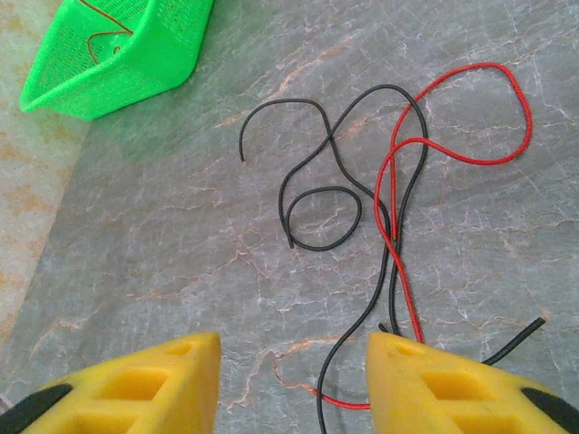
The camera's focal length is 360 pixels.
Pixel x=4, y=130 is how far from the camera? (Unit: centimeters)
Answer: 60.8
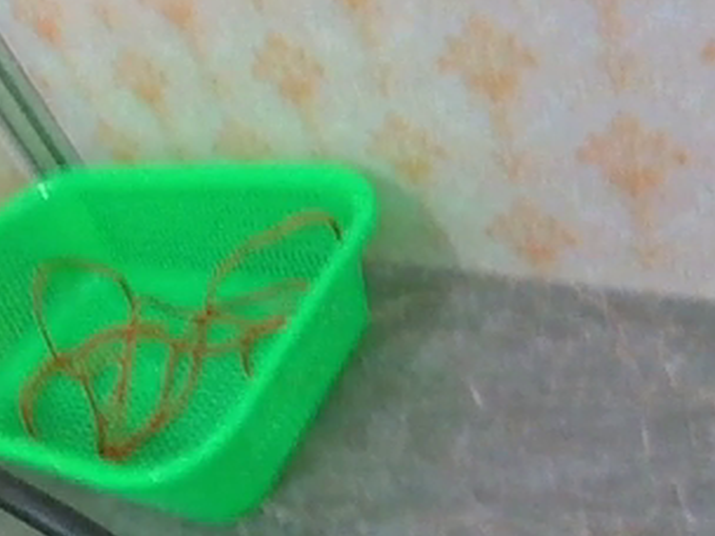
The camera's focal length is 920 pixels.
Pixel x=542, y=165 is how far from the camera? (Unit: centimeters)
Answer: 55.8
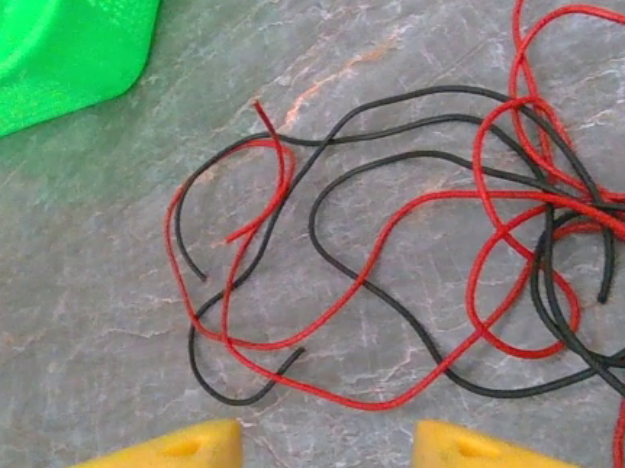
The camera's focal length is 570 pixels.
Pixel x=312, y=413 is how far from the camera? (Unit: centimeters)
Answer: 27.6
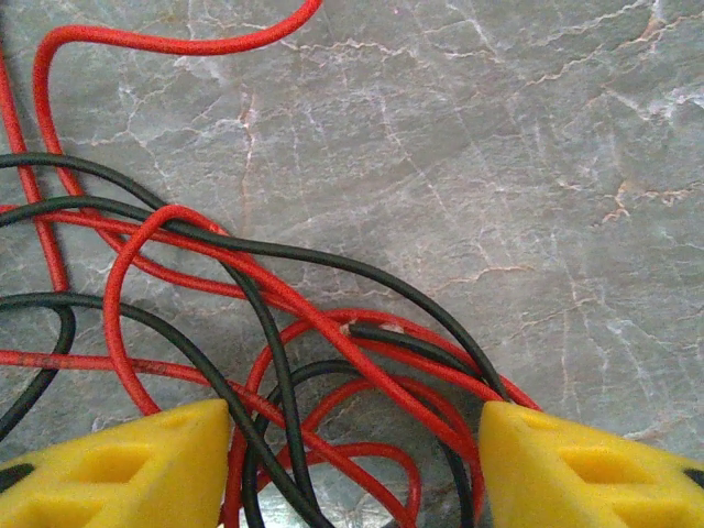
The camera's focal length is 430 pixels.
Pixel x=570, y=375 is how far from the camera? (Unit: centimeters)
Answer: 12.1
